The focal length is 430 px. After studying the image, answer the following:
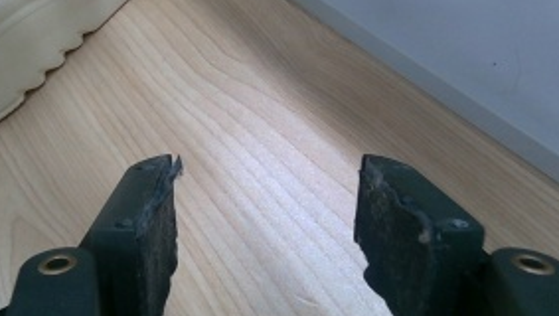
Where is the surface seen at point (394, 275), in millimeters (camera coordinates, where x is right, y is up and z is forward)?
(23, -24, 88)

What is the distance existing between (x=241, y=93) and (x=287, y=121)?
28 millimetres

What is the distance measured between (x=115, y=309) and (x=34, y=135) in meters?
0.166

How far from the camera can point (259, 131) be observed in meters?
0.196

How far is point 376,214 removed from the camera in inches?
3.76

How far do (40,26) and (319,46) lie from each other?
0.141m

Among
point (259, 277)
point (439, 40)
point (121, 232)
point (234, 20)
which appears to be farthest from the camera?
point (234, 20)

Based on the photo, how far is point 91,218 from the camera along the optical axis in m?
0.177

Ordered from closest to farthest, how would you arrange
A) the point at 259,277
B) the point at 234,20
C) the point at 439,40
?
the point at 259,277
the point at 439,40
the point at 234,20

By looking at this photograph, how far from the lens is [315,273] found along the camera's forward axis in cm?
16.1

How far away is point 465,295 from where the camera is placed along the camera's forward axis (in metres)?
0.077

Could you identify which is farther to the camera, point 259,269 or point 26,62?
point 26,62

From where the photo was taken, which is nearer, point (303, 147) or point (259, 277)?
point (259, 277)

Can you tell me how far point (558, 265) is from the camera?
7.2cm

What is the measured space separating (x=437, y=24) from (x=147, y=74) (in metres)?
0.145

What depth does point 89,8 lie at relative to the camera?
0.228m

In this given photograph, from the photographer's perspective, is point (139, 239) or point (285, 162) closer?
point (139, 239)

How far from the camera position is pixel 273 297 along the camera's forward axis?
0.157m

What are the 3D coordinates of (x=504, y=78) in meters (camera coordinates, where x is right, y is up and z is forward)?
(0.094, 0.034, 0.193)

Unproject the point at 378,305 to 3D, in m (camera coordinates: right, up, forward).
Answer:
(0.034, -0.052, 0.154)

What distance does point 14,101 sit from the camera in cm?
20.8

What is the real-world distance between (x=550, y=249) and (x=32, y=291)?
0.553 ft
